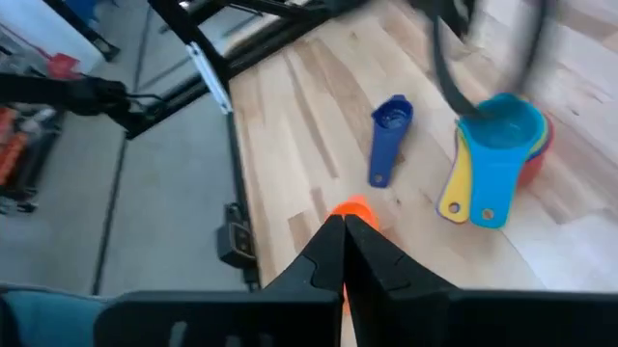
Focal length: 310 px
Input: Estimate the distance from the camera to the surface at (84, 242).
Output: approx. 227.9 centimetres
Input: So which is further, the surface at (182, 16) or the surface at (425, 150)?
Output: the surface at (182, 16)
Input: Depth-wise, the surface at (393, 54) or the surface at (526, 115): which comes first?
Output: the surface at (526, 115)
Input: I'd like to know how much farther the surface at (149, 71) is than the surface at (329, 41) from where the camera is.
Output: approx. 289.7 centimetres
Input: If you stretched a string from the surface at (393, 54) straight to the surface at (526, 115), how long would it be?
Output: approx. 27.7 centimetres
